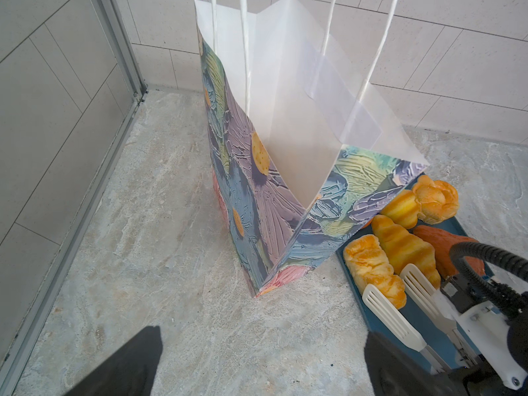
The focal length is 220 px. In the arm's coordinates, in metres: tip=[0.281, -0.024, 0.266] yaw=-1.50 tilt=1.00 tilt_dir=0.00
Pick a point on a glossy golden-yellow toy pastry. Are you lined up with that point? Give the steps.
Glossy golden-yellow toy pastry: pixel (405, 249)
Going straight down, the gripper lands at: (239, 346)
Error right in the image ≈ 0.263 m
Error up in the image ≈ 0.126 m
Image right, in the arm's axes = (cos(yaw), sin(yaw)) = (cos(-1.50), sin(-1.50)) = (0.071, -0.997)
Image up, in the arm's axes = (-sin(yaw), cos(yaw)) = (0.997, 0.071)
Move = error right × image right + error up × image up = 0.263 × (0.071, -0.997) + 0.126 × (0.997, 0.071) = (0.144, -0.253) m
Target = tip + move = (0.281, -0.024) + (0.144, -0.253) = (0.425, -0.277) m
Distance to move = √(0.144² + (-0.253)²) = 0.291 m
Lined up (within 0.02 m)? 0.291 ≥ 0.02, so no
